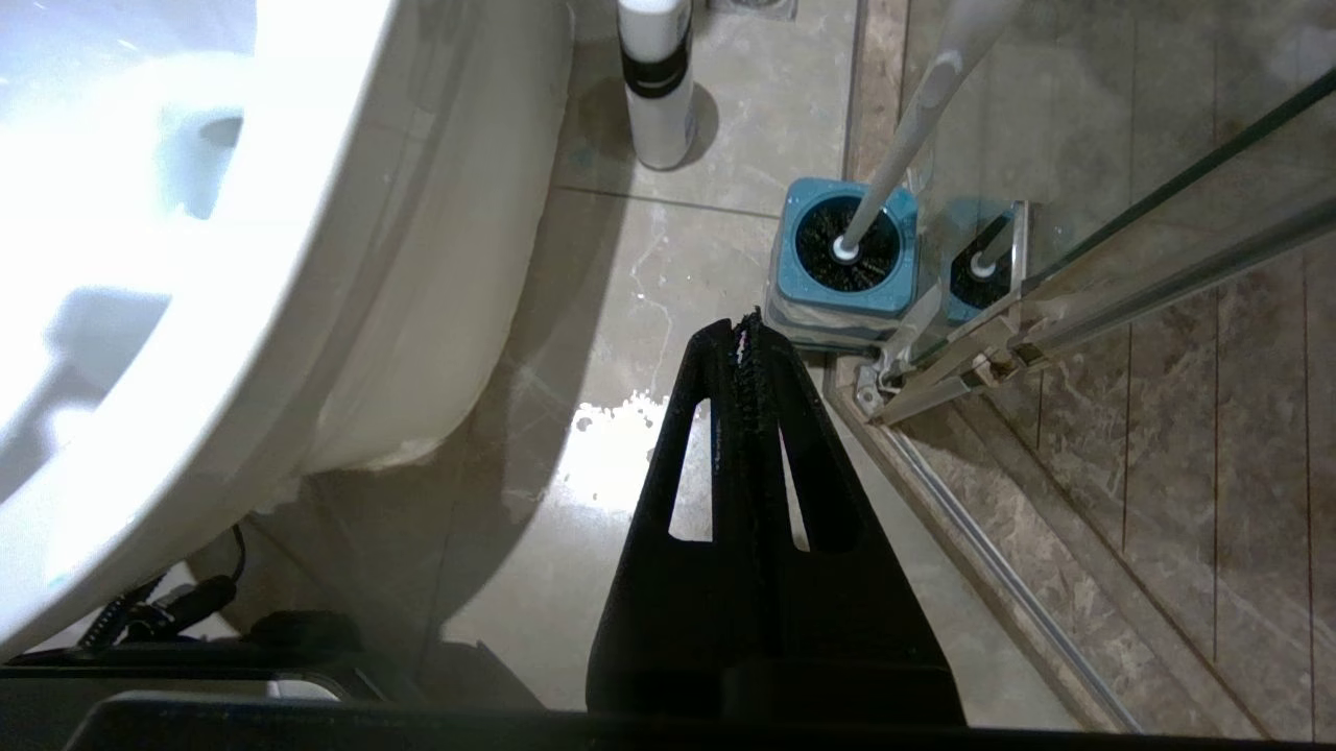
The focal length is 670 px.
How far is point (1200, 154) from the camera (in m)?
0.207
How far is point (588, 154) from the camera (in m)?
0.698
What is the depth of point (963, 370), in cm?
38.7
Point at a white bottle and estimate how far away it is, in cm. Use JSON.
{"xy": [670, 144], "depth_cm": 64.5}
